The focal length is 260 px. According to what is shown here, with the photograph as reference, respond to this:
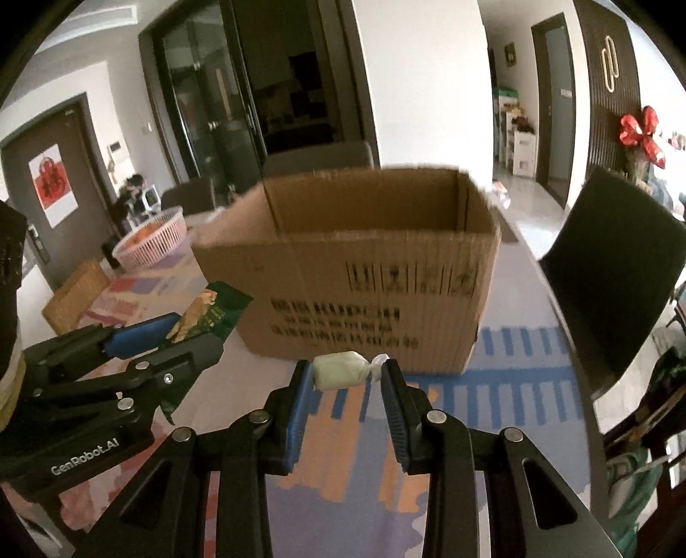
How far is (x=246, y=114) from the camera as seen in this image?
1274 mm

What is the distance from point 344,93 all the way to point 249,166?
31.96 inches

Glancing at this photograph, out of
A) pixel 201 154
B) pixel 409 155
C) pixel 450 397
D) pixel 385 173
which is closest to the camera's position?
pixel 450 397

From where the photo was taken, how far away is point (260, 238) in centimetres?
31.3

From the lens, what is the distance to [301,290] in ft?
0.64

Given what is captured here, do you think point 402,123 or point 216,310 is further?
point 402,123

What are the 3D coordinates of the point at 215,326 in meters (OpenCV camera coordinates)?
(-0.071, 0.016, 0.131)

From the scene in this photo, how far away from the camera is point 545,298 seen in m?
0.27

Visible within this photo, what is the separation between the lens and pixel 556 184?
2.22 m

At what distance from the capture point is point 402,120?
3.474ft

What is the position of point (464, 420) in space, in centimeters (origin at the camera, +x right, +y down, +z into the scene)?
(10.3, 10.9, 19.7)

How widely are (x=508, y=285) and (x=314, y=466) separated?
312 millimetres

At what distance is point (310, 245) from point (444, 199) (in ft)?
0.56

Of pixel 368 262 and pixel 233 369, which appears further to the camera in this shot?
pixel 233 369

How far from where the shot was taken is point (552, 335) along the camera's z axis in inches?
9.23

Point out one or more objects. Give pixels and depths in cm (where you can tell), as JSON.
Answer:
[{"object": "small pale wrapped candy", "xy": [343, 370], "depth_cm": 12.1}, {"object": "green packet", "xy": [210, 313], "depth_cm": 13.4}, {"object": "woven mat", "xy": [75, 296]}]

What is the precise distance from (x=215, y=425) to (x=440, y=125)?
1.37 meters

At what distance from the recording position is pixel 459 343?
0.20 m
